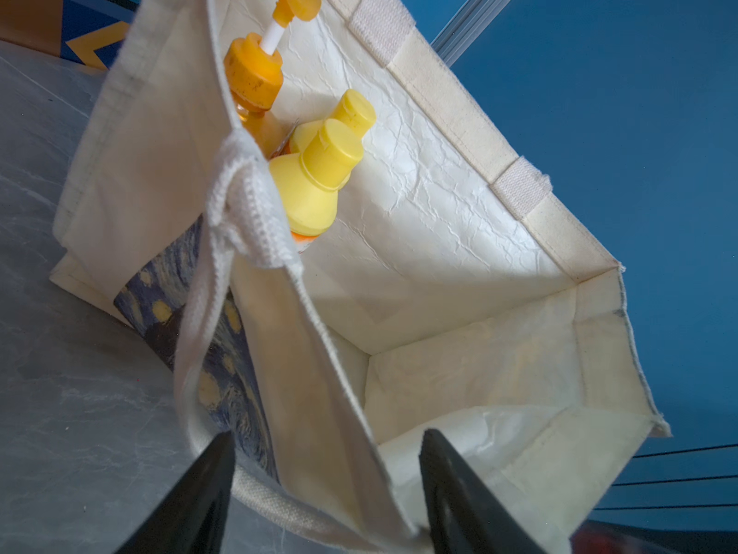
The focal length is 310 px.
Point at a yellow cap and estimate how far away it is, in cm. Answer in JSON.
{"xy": [335, 151], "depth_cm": 17.2}
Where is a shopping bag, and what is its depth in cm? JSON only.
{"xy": [445, 316], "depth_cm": 34.8}
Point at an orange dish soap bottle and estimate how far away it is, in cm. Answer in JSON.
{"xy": [252, 62], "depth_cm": 18.0}
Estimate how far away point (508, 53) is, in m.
0.583
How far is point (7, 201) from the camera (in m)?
0.267
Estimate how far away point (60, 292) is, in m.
0.260
